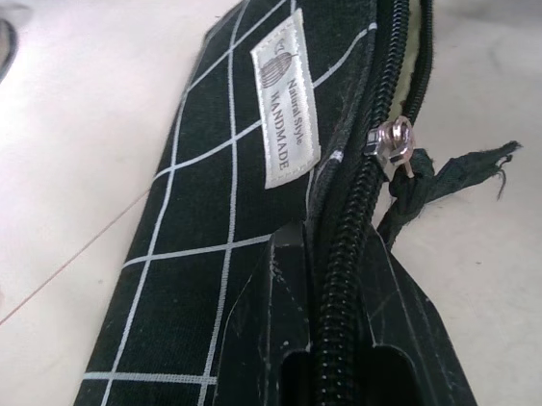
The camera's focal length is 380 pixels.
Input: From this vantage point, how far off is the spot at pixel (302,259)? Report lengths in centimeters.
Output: 7.1
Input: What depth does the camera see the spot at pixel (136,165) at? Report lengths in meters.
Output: 0.188
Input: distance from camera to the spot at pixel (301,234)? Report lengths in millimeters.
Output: 77
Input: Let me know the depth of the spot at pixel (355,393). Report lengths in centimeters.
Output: 5.8
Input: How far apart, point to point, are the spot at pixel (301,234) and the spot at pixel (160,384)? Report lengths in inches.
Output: 2.9
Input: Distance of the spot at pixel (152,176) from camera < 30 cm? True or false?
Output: true
